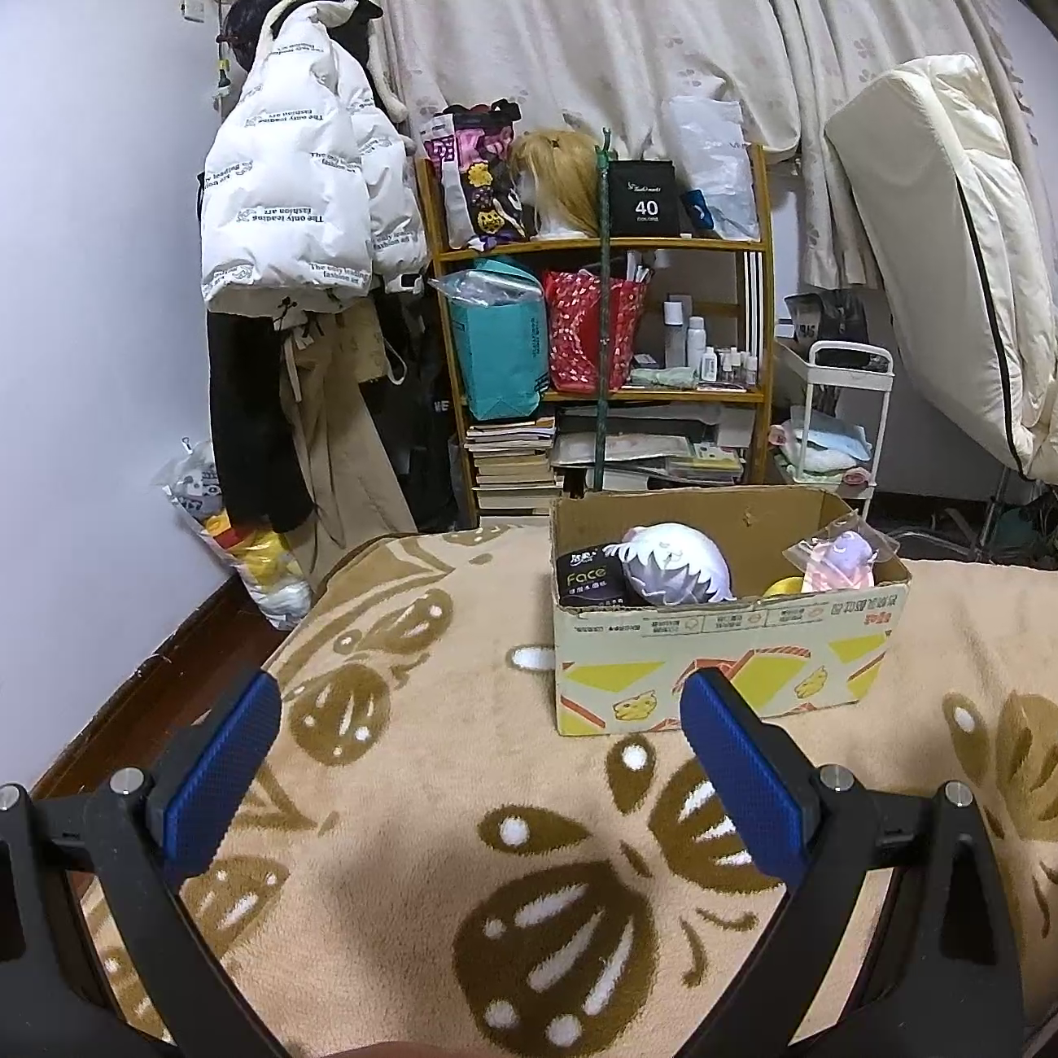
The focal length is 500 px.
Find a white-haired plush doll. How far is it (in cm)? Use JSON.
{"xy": [676, 562], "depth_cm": 25.2}
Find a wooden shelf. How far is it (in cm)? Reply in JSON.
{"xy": [679, 244], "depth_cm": 81.7}
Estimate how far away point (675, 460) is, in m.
1.054
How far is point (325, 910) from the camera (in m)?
0.218
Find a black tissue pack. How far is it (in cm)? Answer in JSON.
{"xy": [587, 574], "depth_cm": 32.3}
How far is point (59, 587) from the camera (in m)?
0.738
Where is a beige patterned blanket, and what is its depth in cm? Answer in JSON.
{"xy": [456, 815], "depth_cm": 27.3}
